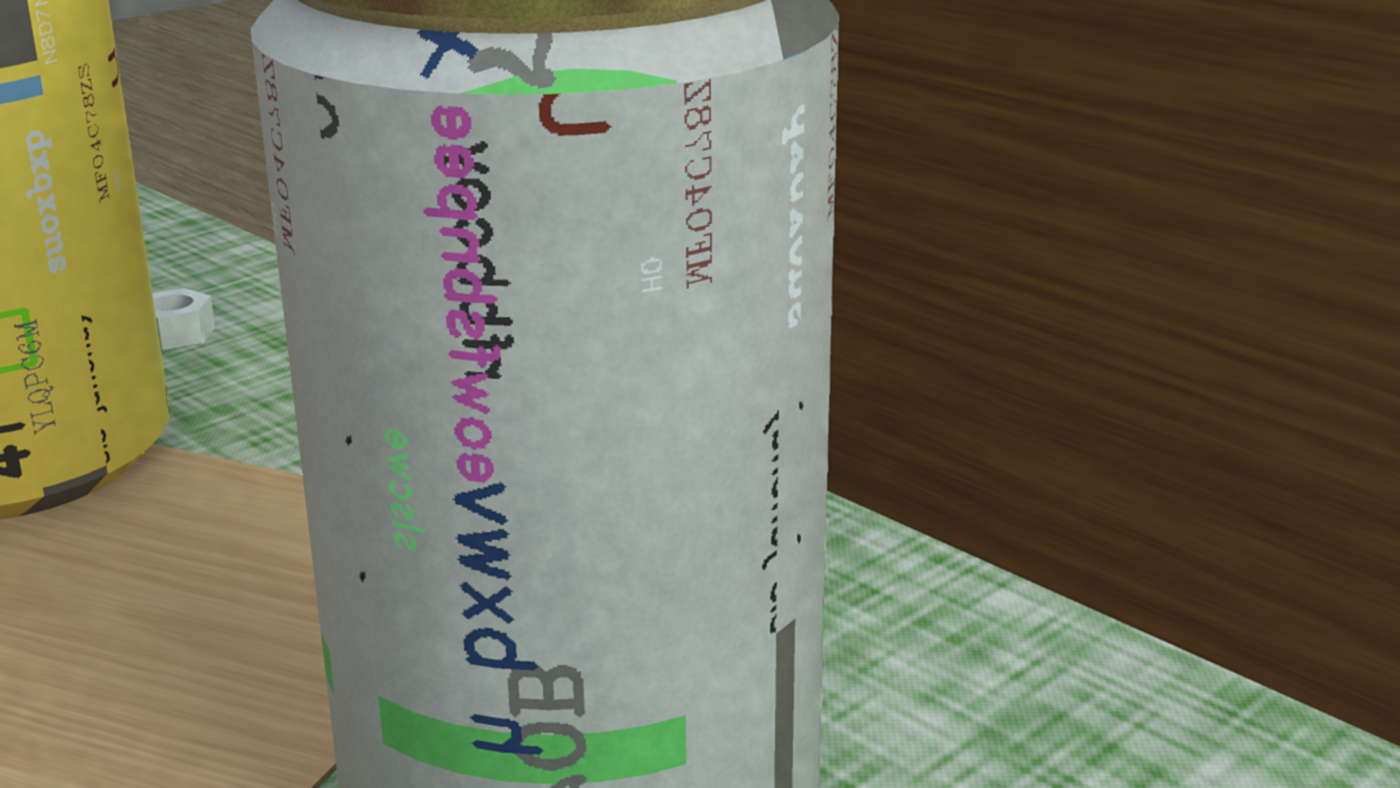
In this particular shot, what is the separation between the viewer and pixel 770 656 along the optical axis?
220 mm

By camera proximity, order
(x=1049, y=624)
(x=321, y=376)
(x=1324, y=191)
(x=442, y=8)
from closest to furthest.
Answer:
(x=442, y=8) < (x=321, y=376) < (x=1049, y=624) < (x=1324, y=191)

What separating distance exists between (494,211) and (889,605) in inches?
5.86

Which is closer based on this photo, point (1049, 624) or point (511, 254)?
point (511, 254)

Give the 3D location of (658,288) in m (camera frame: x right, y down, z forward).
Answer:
(-0.004, -0.011, 0.189)

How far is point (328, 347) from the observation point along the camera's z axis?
0.200 metres

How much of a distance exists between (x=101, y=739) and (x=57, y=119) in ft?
0.365

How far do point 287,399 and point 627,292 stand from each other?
217 millimetres

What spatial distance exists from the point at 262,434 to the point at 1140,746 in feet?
0.637

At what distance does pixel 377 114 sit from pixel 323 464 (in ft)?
0.158

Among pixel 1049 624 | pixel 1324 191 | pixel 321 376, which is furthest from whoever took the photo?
pixel 1324 191

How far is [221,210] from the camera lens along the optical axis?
8.468 ft

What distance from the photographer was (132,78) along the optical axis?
3253mm

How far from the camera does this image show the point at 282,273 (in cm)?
20.7

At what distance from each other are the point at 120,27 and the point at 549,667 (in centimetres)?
368.7

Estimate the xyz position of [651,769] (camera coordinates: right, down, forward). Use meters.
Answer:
(-0.006, 0.046, 0.215)

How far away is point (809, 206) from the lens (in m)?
0.201

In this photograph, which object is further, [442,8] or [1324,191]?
[1324,191]

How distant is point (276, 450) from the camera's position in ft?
1.200

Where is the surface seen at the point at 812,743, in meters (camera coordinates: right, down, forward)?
(0.015, 0.047, 0.239)

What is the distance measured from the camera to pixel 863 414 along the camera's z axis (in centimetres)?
72.9

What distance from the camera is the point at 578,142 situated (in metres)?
0.180
